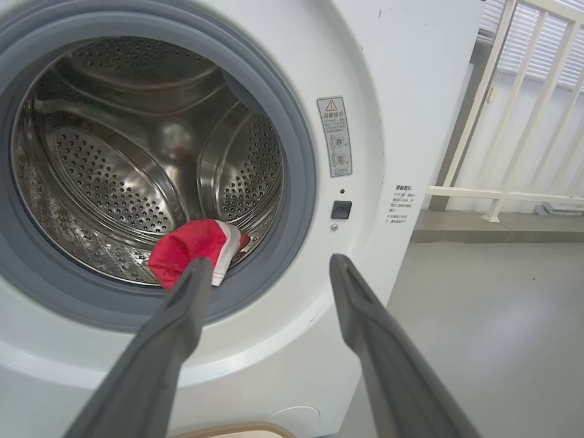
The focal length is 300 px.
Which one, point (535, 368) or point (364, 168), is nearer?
point (364, 168)

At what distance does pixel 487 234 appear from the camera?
1.564 meters

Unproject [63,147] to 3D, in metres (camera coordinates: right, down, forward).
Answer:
(-0.455, -0.143, 0.569)

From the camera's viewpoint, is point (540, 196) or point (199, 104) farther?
point (540, 196)

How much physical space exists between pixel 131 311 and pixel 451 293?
109.8 cm

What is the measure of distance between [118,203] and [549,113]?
2.018 meters

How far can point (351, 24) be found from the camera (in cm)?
25.6

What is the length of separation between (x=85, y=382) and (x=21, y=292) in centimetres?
13.5

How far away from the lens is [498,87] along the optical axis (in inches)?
58.27

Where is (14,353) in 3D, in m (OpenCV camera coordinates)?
(-0.309, 0.149, 0.299)

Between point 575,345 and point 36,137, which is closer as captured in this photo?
point 36,137

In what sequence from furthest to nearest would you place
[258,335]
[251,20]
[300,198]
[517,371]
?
1. [517,371]
2. [258,335]
3. [300,198]
4. [251,20]

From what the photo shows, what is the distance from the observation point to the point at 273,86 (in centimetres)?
27.4

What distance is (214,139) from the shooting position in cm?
61.6

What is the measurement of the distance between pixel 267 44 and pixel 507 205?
79.99 inches

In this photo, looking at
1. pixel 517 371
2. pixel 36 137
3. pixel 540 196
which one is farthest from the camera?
pixel 540 196

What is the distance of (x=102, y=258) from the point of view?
564mm

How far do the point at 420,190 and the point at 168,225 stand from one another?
544mm

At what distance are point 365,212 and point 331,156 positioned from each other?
8.2 cm

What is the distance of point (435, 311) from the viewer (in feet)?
3.230

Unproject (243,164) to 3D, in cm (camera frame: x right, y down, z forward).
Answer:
(-10.6, -11.9, 65.5)

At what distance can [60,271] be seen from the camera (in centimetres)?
32.3

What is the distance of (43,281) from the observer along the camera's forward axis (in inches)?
11.37
